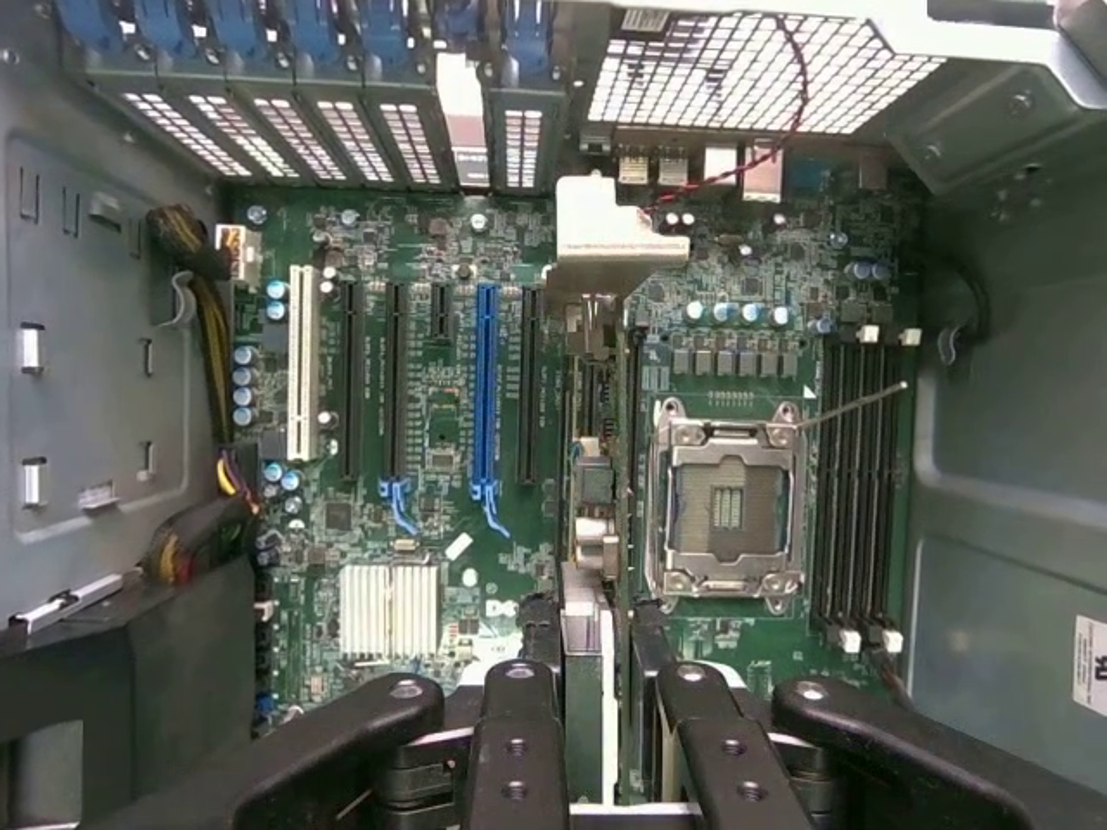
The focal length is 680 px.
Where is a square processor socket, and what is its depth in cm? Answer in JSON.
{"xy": [729, 479], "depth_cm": 32.0}
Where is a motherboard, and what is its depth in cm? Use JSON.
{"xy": [455, 450], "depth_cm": 31.4}
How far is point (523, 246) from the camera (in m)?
0.31
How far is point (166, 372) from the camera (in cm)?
26.5
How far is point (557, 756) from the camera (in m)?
0.08
